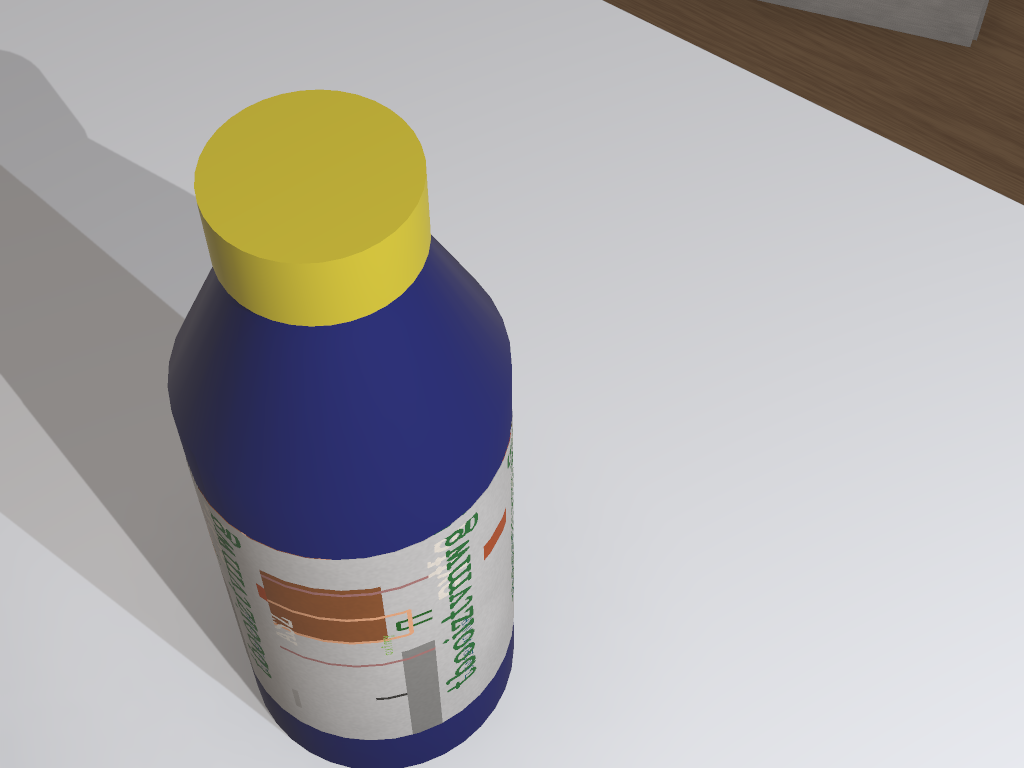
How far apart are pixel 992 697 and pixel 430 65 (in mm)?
208

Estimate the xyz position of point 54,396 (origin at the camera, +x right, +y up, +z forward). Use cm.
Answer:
(-10.1, -0.3, 36.2)

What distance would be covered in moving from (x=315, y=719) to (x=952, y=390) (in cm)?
15.9

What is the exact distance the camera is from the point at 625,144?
404mm

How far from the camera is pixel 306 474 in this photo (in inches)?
9.05

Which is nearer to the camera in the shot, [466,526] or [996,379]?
[466,526]

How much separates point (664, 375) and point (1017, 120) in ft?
4.058

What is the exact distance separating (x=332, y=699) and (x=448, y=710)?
0.024m

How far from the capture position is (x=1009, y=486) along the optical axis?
348 mm

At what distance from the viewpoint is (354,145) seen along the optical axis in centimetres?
21.5

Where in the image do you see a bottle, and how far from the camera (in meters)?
(349, 433), 0.227 meters

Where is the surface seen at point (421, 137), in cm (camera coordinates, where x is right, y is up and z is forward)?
(-2.2, 6.1, 40.6)

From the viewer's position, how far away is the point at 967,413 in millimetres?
359

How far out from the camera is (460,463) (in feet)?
0.779

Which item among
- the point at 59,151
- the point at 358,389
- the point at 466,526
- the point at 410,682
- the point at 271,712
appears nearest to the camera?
the point at 358,389

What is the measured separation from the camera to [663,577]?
0.336 meters

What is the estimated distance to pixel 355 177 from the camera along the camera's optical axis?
0.696 feet

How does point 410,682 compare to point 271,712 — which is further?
point 271,712
